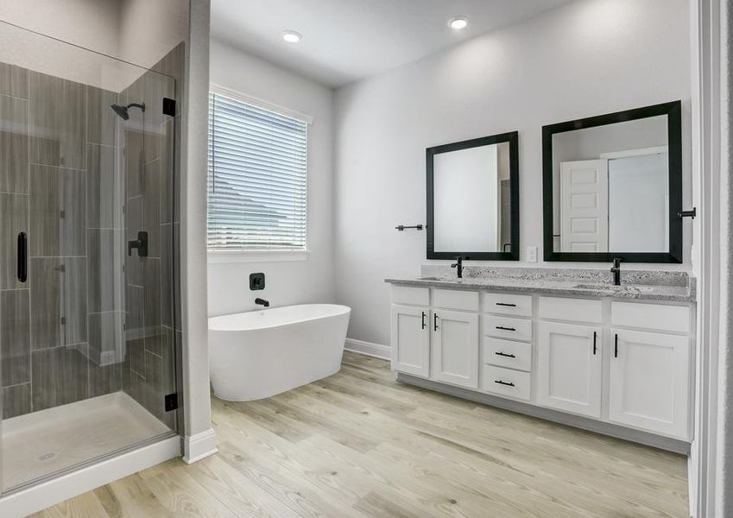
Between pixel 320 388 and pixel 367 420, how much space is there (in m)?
0.69

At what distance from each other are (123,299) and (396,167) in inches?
103

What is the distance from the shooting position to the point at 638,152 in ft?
8.56

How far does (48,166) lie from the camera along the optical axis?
1952mm

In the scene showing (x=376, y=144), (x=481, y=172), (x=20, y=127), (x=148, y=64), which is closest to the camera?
(x=20, y=127)

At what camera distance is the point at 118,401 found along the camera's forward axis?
2.20m

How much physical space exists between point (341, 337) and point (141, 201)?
1.91m

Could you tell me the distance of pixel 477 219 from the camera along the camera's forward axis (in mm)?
3357

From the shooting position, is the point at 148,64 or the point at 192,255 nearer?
the point at 192,255

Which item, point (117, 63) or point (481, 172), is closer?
point (117, 63)

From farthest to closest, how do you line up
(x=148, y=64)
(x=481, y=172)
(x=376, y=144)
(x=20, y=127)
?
(x=376, y=144) > (x=481, y=172) > (x=148, y=64) > (x=20, y=127)

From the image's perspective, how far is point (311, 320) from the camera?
10.3 ft

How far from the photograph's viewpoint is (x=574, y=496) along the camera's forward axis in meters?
1.75

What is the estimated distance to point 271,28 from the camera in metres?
3.18

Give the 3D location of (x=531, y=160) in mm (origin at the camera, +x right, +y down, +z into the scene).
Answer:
(1275, -764, 3059)

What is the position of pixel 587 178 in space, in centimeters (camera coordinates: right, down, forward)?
(157, -57, 280)

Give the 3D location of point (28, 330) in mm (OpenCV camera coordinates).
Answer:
(-1660, 350, 1946)

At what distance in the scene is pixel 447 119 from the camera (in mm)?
3521

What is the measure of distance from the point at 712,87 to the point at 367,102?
3.63 metres

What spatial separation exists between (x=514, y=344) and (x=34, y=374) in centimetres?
272

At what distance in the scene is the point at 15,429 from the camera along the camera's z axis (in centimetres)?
172

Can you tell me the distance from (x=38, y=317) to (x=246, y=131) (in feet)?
7.40

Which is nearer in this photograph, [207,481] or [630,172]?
[207,481]
